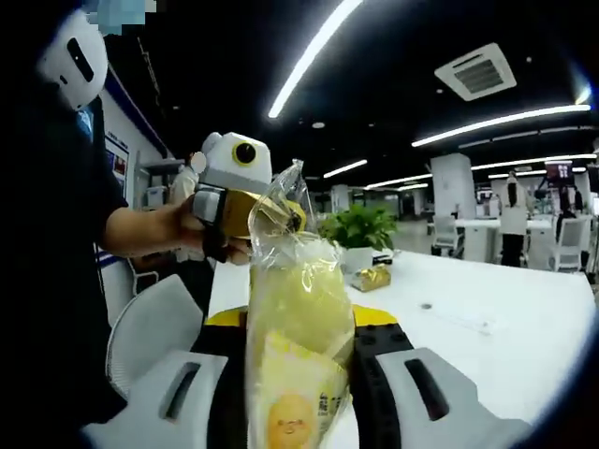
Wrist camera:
Input: Hey, which is nearer the camera, the spot at (265, 184) or the spot at (237, 219)? Reply in plain English.
Output: That would be the spot at (237, 219).
Input: Determine the distance from the spot at (265, 184) to the spot at (237, 219). Reply in plain English.
Output: My estimate is 0.108 m.
Input: Is the spot at (156, 350) less than 0.12 m away from where the picture was taken? True or false?
Output: False
Input: Give me the range from the camera to the spot at (310, 338). Reply in plain English.
Output: Roughly 0.065 m.
